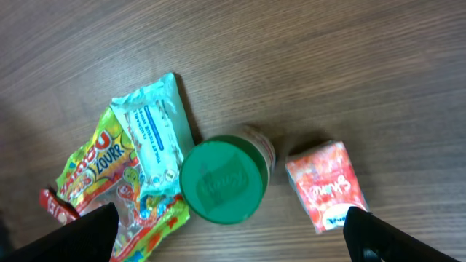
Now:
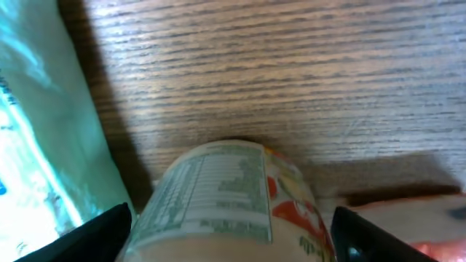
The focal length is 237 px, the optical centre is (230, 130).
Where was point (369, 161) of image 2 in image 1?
[294, 132]
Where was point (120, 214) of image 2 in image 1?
on the gripper
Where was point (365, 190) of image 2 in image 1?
[298, 145]
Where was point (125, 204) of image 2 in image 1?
on the gripper
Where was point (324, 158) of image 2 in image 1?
[276, 132]
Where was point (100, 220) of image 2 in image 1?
on the gripper
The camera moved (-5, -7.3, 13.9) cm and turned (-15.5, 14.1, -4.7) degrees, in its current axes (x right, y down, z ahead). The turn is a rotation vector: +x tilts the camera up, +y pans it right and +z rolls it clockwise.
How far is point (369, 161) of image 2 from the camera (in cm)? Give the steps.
Same point in image 1: (294, 132)
Lens distortion: small
Without the rotation = (294, 132) rotated by (15.5, -14.1, 4.7) degrees = (237, 70)
Shift in x = 237 - 369 = -132 px
Pixels from centre = 237 - 230 = 7 px
Depth = (focal length × move right - pixels from centre × move ahead) / shift = (237 × (-5) - 7 × 13.9) / (-132) = (-1185 - 97.3) / (-132) = -1282.3 / (-132) = 9.7 cm
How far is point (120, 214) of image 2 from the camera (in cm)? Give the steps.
Same point in image 1: it moves with the camera, so can't triangulate
Depth by eye ≈ 8.6 cm
